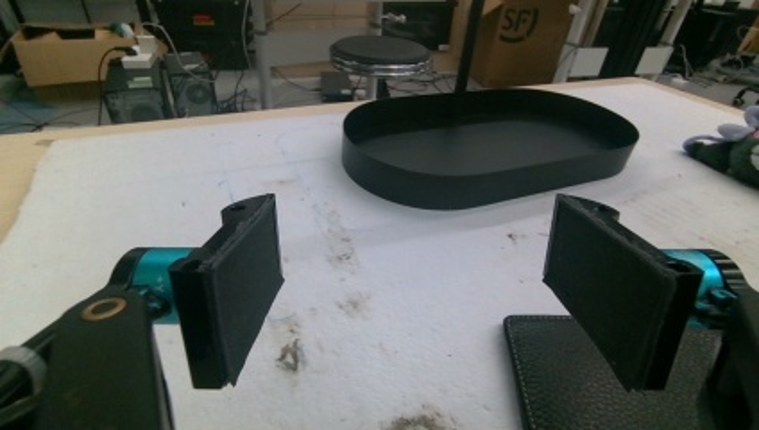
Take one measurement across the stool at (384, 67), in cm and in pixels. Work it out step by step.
Physical size ≈ 28.6 cm
Edges: (335, 67), (430, 67)
Apparent size = 430 - 335 = 95 px
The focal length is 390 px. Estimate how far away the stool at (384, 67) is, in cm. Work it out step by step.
Distance = focal length · physical size / apparent size = 390 · 28.6 / 95 = 117.4 cm
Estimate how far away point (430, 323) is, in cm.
20.7
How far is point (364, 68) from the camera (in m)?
1.116
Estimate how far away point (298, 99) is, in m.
2.190
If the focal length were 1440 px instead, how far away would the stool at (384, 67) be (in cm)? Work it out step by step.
Distance = focal length · physical size / apparent size = 1440 · 28.6 / 95 = 433.5 cm
